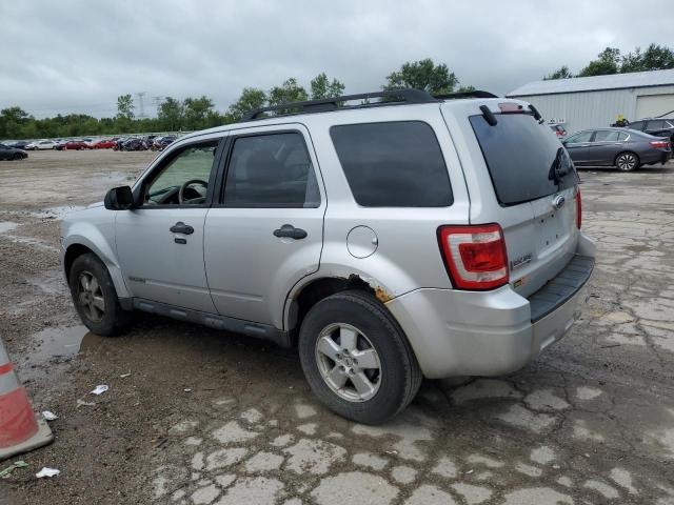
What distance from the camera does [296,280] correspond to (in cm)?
337

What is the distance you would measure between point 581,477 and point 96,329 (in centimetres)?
404

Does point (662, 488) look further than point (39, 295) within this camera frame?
No

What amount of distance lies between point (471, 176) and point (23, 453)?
2913 millimetres

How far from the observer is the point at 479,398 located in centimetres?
363

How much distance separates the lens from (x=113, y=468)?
304 cm

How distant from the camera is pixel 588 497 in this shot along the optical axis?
2.62 meters

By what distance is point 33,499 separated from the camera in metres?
2.81

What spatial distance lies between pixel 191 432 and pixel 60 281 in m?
4.55

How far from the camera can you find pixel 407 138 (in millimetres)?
3078

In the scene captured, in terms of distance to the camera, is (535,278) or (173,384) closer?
(535,278)

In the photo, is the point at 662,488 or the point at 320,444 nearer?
the point at 662,488

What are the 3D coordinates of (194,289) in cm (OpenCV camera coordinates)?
(-103, 27, 405)

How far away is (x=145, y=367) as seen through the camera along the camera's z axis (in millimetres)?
4363

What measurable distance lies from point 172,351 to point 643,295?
4.45 meters

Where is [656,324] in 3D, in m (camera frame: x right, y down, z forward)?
(2.67, 0.60, 4.72)

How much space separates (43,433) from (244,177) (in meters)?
1.99

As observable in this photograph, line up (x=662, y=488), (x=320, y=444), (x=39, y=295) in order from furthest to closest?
(x=39, y=295), (x=320, y=444), (x=662, y=488)

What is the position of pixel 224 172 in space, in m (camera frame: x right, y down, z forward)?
(-0.78, -0.56, 3.91)

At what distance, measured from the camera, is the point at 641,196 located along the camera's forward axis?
12430 mm

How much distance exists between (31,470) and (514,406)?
9.20 ft

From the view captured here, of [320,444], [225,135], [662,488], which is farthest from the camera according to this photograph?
[225,135]

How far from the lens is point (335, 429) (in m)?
3.33
